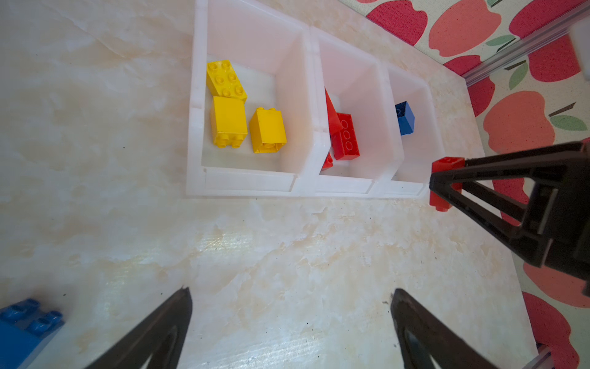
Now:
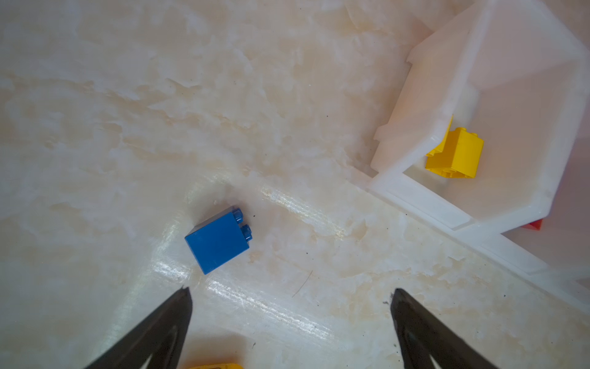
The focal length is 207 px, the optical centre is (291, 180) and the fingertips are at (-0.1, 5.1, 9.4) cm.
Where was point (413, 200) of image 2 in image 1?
[238, 185]
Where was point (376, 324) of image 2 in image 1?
[274, 312]
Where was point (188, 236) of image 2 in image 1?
out of view
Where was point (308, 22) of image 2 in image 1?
[55, 65]
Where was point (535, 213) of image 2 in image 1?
[322, 147]
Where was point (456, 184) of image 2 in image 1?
[284, 153]
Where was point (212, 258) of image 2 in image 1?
out of view
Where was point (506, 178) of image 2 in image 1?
[300, 131]
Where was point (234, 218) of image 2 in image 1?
[4, 319]
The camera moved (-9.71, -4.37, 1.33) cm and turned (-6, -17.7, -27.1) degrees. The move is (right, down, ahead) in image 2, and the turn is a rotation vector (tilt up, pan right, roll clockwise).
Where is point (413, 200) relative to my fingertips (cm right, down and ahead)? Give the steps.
Match in image 1: (238, 185)
Lens distortion: small
Corrected for the turn = (238, 185) rotated by (6, 17.7, 27.1) degrees = (309, 155)
Parallax in x = 309 − 413 = -104 px
Pixels from centre = 309 − 291 = 18 px
Depth = (focal length × move right − pixels from centre × move ahead) / parallax = (207 × (-9.71) − 18 × 1.33) / (-104) = (-2009.97 − 23.94) / (-104) = -2033.91 / (-104) = 19.6 cm
Right of the camera ≈ 11.7 cm
Down from the camera ≈ 1.7 cm
From the fingertips = (right, down, depth) − fingertips = (11.7, 1.7, 19.6) − (-0.1, 5.1, 9.4) = (11.8, -3.4, 10.2) cm
Would the fingertips close on that exact spot? no
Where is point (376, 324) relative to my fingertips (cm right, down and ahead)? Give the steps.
Match in image 1: (274, 312)
Lens distortion: small
Corrected for the turn = (274, 312) rotated by (6, 17.7, 27.1) degrees = (286, 276)
Parallax in x = 286 − 376 = -90 px
Pixels from centre = 286 − 291 = -5 px
Depth = (focal length × move right − pixels from centre × move ahead) / parallax = (207 × (-9.71) − (-5) × 1.33) / (-90) = (-2009.97 − (-6.65)) / (-90) = -2003.32 / (-90) = 22.3 cm
Right of the camera ≈ 9.2 cm
Down from the camera ≈ 14.6 cm
From the fingertips = (right, down, depth) − fingertips = (9.2, 14.6, 22.3) − (-0.1, 5.1, 9.4) = (9.3, 9.5, 12.9) cm
Would the fingertips close on that exact spot? no
